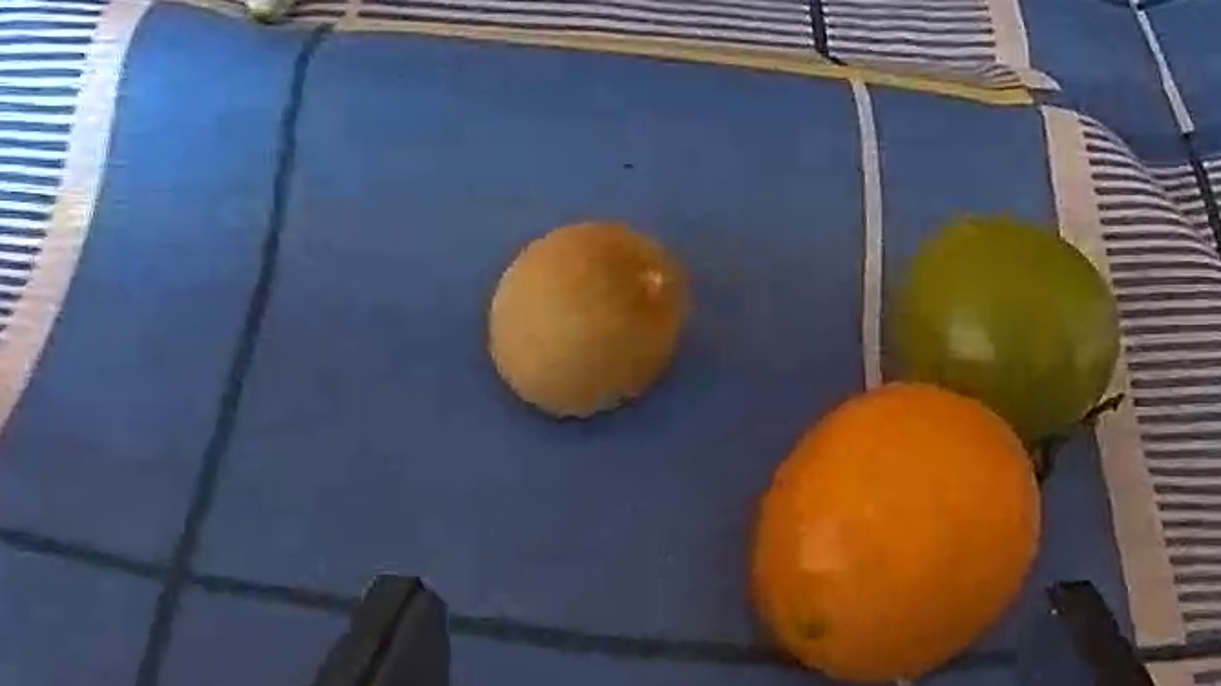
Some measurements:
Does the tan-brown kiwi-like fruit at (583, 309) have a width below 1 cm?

no

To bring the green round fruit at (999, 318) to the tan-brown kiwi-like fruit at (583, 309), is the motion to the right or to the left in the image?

left

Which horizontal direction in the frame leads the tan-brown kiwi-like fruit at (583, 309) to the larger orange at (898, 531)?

right

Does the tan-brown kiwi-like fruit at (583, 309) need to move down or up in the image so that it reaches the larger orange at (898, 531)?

down

